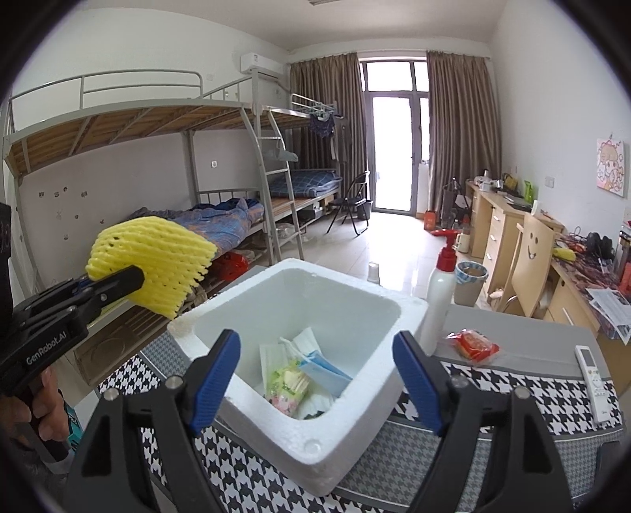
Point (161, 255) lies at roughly 15 centimeters from the camera.
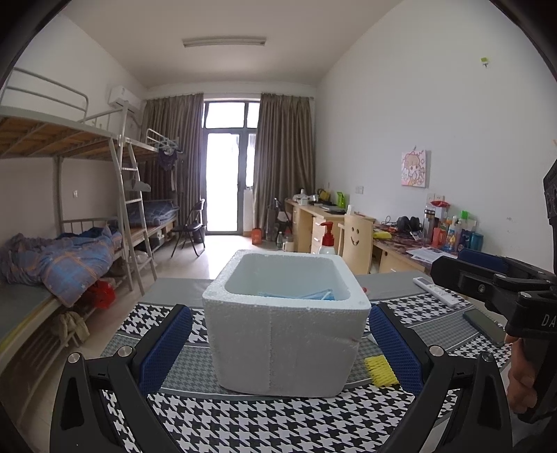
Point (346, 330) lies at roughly 21 centimeters from the camera.
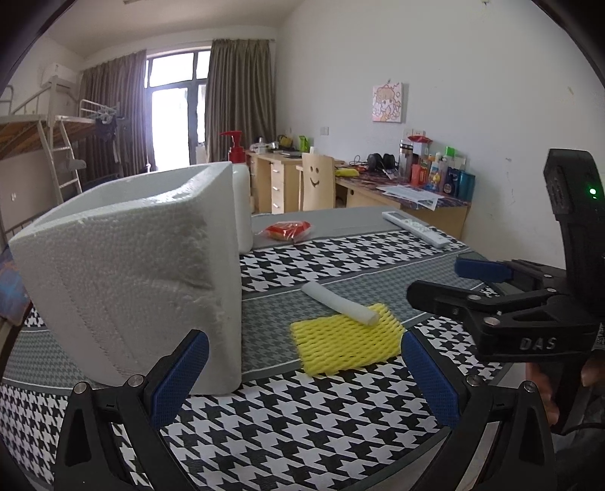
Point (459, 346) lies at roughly 21 centimeters from the camera.
